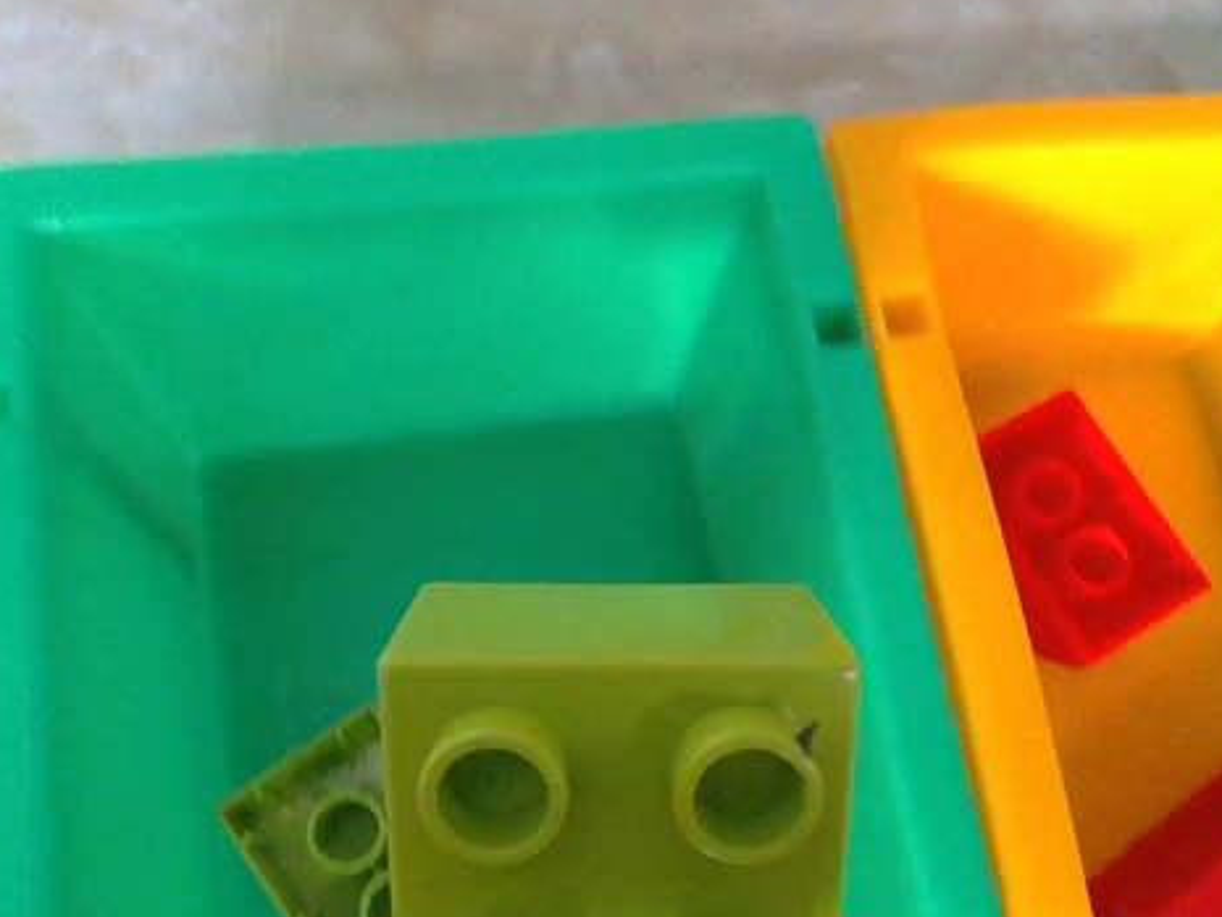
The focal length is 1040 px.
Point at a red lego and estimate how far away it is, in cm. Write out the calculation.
Position in the image: (1105, 568)
Edge pixels: (997, 428), (1134, 633)
Apparent span = √((1134 - 997)² + (633 - 428)²) = 247 px
Real span ≈ 4.7 cm
Depth = focal length × real span / apparent span = 1040 × 4.7 / 247 = 19.8 cm
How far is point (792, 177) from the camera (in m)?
0.148
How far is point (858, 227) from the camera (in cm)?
14.7
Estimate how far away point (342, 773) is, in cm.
17.6
